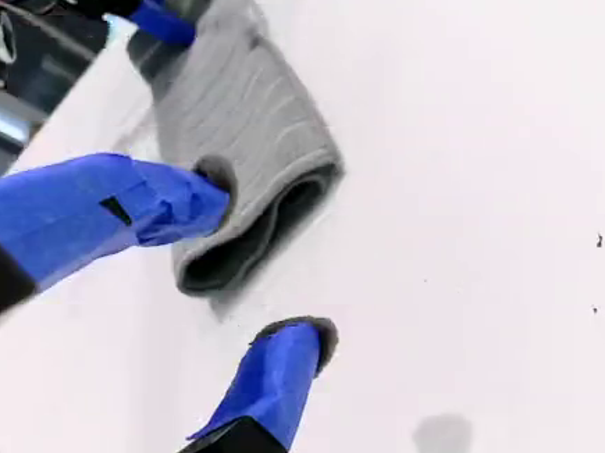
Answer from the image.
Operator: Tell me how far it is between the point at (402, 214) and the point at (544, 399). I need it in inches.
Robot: 3.7 inches
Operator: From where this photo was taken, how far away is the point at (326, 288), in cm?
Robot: 26.0 centimetres
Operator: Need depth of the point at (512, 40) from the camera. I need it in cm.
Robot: 23.6 centimetres
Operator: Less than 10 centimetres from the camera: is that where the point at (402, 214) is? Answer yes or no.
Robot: No
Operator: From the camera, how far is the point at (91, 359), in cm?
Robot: 38.8 centimetres
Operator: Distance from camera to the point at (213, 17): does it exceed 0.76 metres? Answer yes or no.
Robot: No
